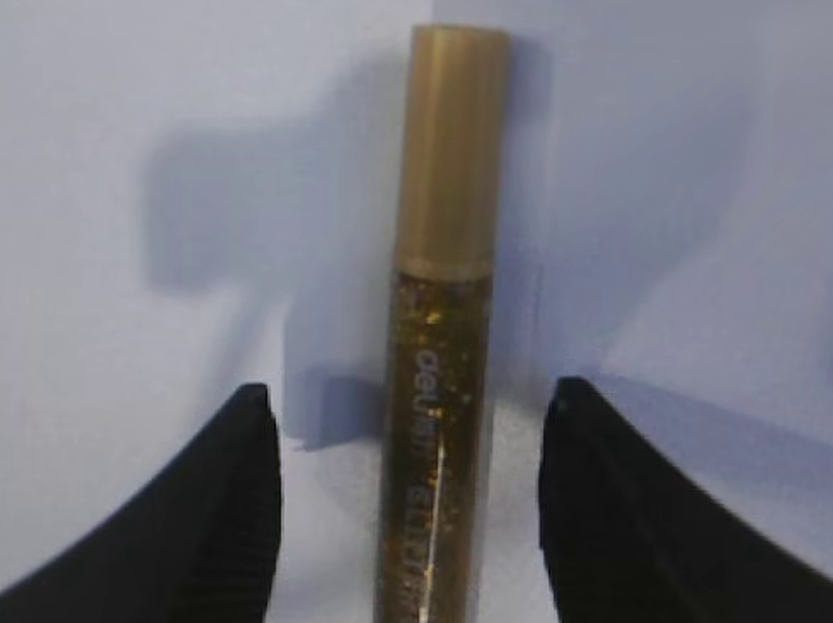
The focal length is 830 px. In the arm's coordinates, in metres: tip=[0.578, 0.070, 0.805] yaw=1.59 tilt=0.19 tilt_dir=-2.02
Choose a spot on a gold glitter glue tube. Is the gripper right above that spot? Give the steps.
Gold glitter glue tube: pixel (442, 283)
Going straight down, the gripper lands at: (405, 405)
Error right in the image: about 0.005 m
Error up in the image: about 0.022 m
Image right, in the arm's axes = (cos(yaw), sin(yaw)) = (cos(1.59), sin(1.59)) = (-0.019, 1.000)
Image up, in the arm's axes = (-sin(yaw), cos(yaw)) = (-1.000, -0.019)
Move = error right * image right + error up * image up = 0.005 * (-0.019, 1.000) + 0.022 * (-1.000, -0.019) = (-0.022, 0.005) m
Goal = tip + move = (0.578, 0.070) + (-0.022, 0.005) = (0.556, 0.075) m
Length of the move = sqrt((-0.022)^2 + 0.005^2) = 0.023 m
Lined up (within 0.02 m)? 0.023 >= 0.02, so no
